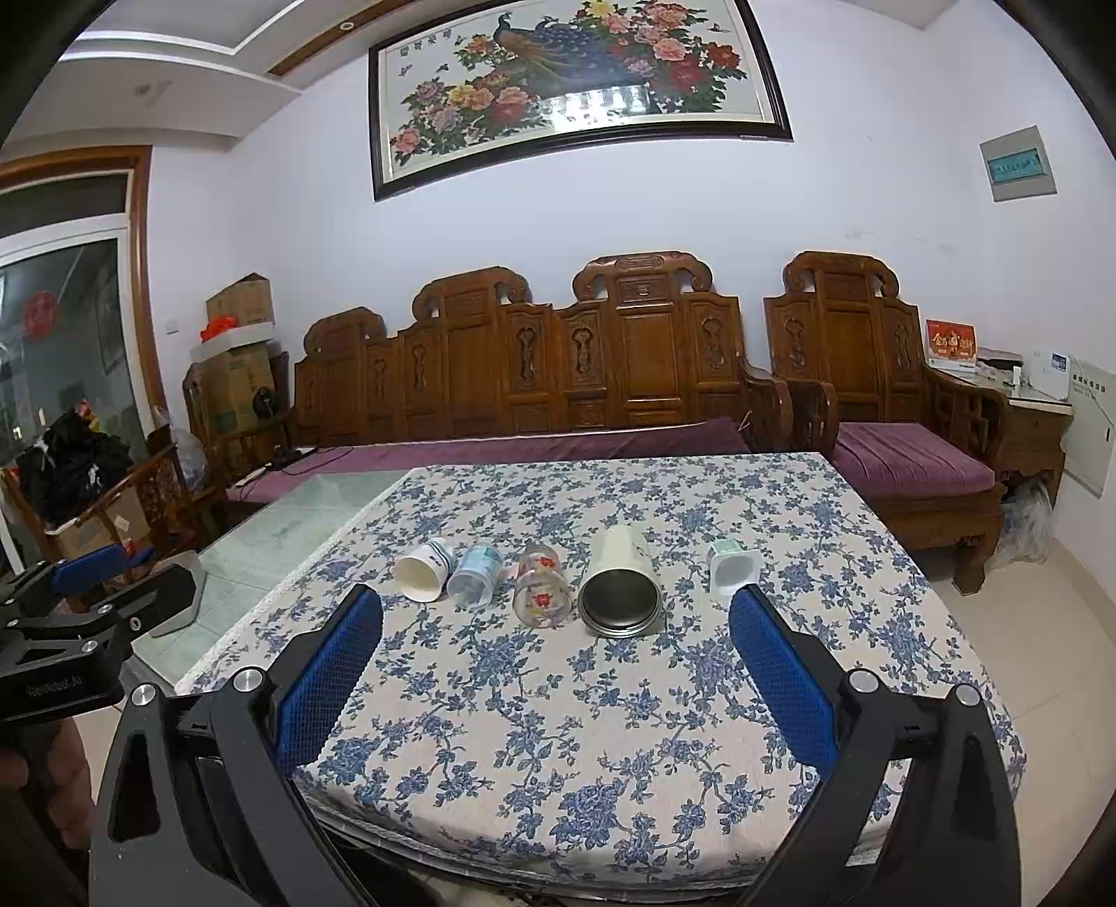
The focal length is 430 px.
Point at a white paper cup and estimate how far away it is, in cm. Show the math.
Position in the image: (424, 571)
Endpoints: (413, 550), (440, 594)
Span in the image = sqrt((440 - 413)^2 + (594 - 550)^2) = 52 px
Actual span: about 6.7 cm
Depth = focal length * actual span / span in the image = 430 * 6.7 / 52 = 55.4 cm
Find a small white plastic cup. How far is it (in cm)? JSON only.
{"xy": [734, 568], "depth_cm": 46.9}
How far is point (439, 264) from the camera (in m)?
1.65
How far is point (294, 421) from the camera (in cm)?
197.4
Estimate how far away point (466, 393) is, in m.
1.71
